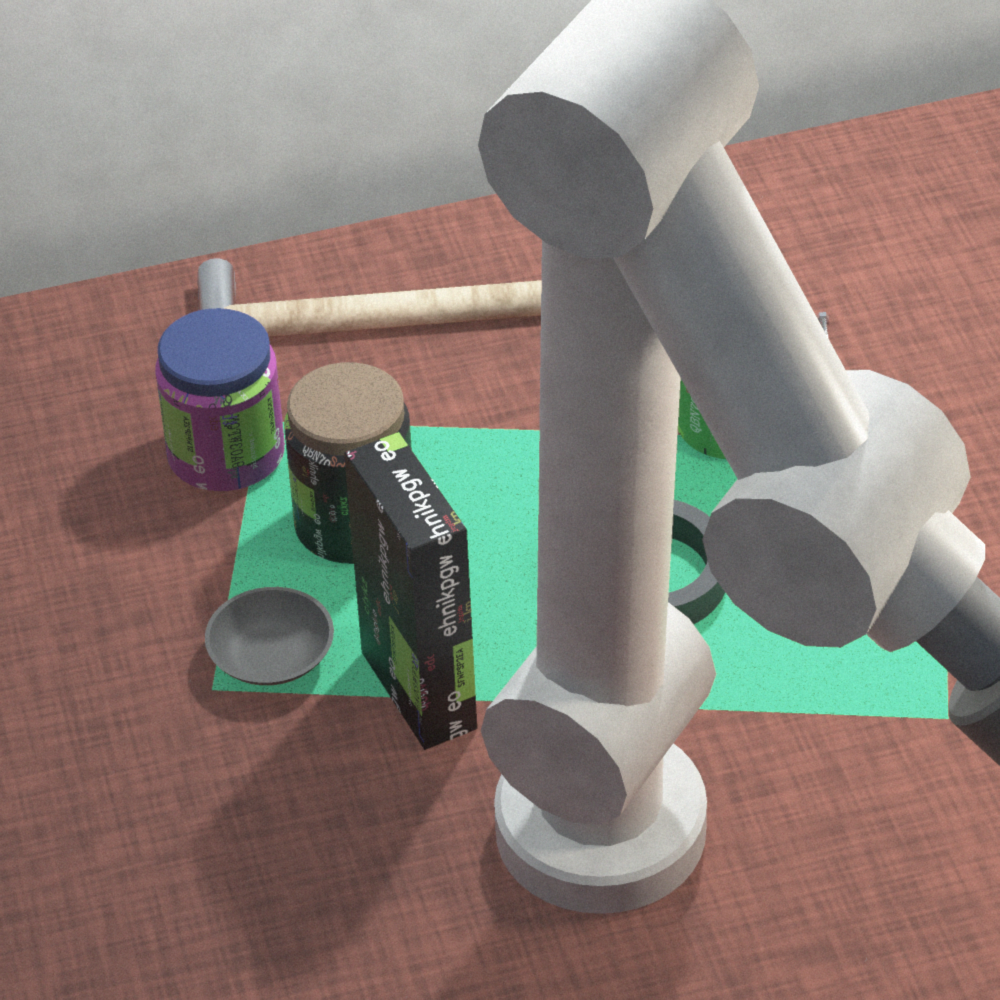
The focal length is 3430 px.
Guess how far the spot at x=328, y=210 is from the lens. Give it in cm. Return JSON. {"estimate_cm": 280}
Does the bowl at x=269, y=635 lie beyond 500 cm of the camera? Return JSON. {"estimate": false}
Using depth, how far is the bowl at x=269, y=635 from the hammer at x=370, y=305 (cm)? Return JSON. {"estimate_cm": 30}
quick q: the jar at x=320, y=442 farther from cam than the spot at x=637, y=107? Return JSON. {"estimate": true}
Could you estimate how far the hammer at x=370, y=305 is from the camera (cm)? Return JSON. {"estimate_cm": 243}
